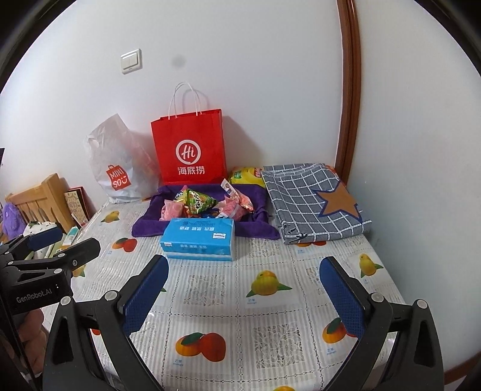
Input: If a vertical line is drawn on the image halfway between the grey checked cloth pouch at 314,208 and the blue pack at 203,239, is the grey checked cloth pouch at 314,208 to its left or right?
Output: right
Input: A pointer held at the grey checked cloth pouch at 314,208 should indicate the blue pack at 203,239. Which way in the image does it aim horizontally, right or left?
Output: left
